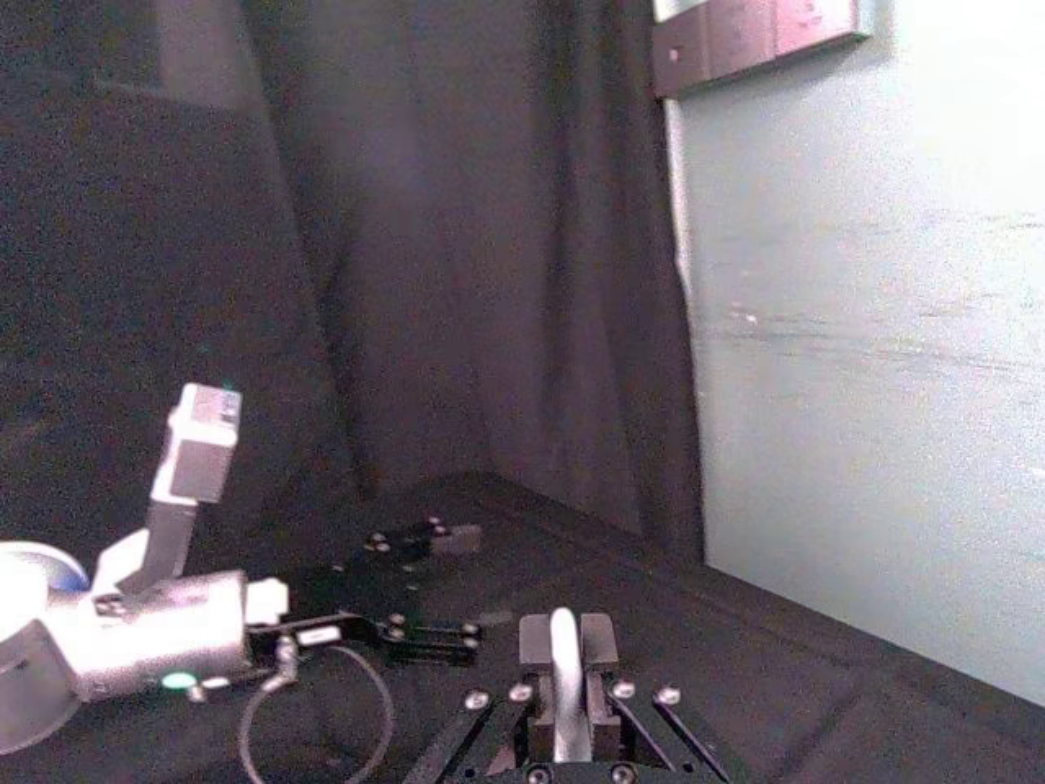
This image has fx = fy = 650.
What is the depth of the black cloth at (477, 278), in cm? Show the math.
True span ≈ 47.1 cm
Edges: (319, 297), (671, 256)
Span in the image = √((671 - 319)² + (297 - 256)²) = 354 px
Depth = focal length · true span / span in the image = 650 · 47.1 / 354 = 86.5 cm
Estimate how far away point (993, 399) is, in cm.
64.3
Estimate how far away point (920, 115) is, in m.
0.64
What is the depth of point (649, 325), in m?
0.91
